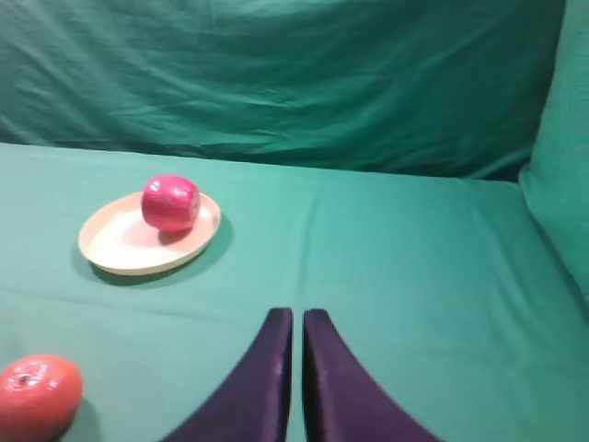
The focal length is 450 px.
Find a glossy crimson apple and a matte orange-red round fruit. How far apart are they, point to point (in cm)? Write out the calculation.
Glossy crimson apple: pixel (170, 203), depth ≈ 57.5 cm
Matte orange-red round fruit: pixel (37, 391), depth ≈ 37.8 cm
Offset in the image plane ≈ 17.0 cm
Depth offset = 57.5 - 37.8 = 19.7 cm
Total distance = √(offset in the image plane² + depth offset²) = √(17.0² + 19.7²) = 26.0 cm
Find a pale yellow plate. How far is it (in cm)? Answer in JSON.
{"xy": [116, 245], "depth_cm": 61.3}
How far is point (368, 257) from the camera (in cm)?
57.8
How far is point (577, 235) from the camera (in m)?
0.51
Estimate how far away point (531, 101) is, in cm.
66.9
